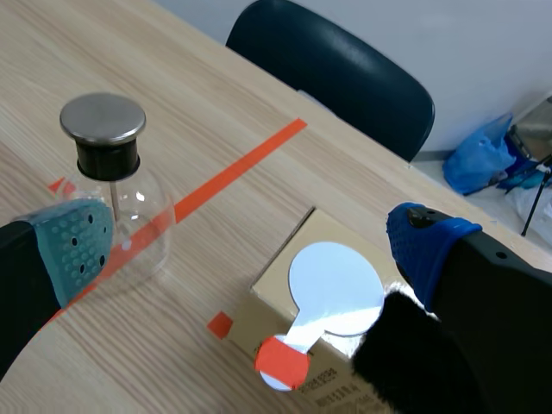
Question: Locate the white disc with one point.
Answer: (335,288)

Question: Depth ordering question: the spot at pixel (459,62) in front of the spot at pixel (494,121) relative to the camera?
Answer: Yes.

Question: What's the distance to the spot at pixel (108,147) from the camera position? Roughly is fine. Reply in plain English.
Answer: Depth: 0.21m.

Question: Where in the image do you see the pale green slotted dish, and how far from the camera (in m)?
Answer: I can't spot any pale green slotted dish.

